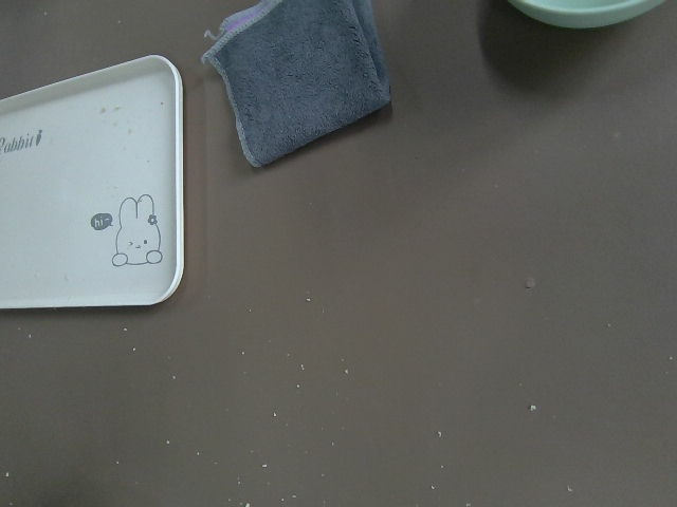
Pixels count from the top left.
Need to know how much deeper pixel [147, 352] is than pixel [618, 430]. Around 14.8 centimetres deeper.
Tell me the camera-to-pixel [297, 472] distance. Roughly 36.5 centimetres from the viewpoint.
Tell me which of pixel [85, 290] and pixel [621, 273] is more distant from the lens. That would be pixel [85, 290].
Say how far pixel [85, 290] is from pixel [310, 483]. approx 27.7 centimetres
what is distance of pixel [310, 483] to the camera Around 36.1 centimetres.
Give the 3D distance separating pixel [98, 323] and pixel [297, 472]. Around 23.6 centimetres, point to point.
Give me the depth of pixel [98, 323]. It's 45.7 centimetres away.
